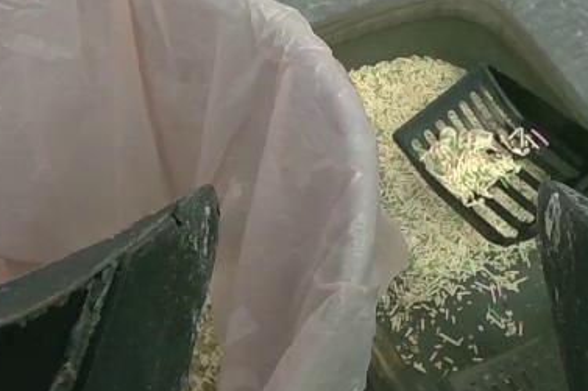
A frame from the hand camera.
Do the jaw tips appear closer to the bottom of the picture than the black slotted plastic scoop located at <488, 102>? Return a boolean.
true
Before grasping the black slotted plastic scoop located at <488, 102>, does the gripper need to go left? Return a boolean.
false
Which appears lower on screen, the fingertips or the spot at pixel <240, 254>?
the spot at pixel <240, 254>
